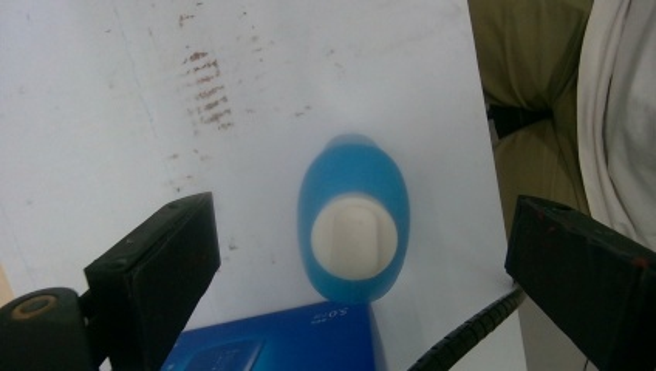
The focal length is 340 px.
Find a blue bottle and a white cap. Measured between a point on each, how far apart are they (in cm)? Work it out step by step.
Blue bottle: pixel (353, 206), depth ≈ 11.9 cm
White cap: pixel (353, 228), depth ≈ 11.8 cm
Offset in the image plane ≈ 0.8 cm
Depth offset = 11.9 - 11.8 = 0.1 cm
Total distance = √(offset in the image plane² + depth offset²) = √(0.8² + 0.1²) = 0.8 cm
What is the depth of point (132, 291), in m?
0.060
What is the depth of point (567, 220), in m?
0.078
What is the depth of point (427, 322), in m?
0.326
